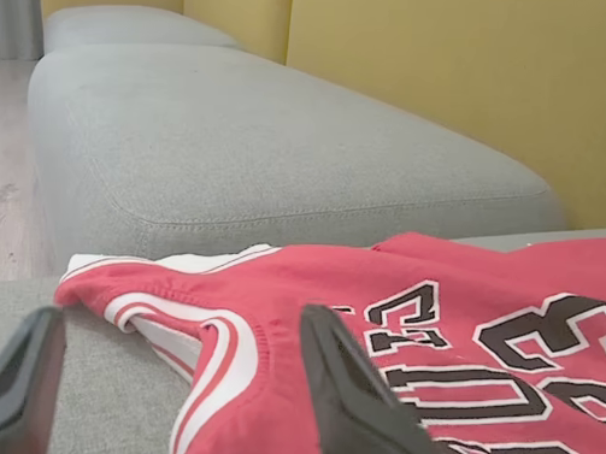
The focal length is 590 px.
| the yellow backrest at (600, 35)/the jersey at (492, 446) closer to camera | The jersey. |
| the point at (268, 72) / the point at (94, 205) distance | 62.1 centimeters. |
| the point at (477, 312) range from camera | 32.6 centimeters. |
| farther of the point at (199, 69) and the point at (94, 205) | The point at (199, 69). |
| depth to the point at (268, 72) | 115.6 centimeters. |
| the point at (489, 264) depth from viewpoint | 35.7 centimeters. |
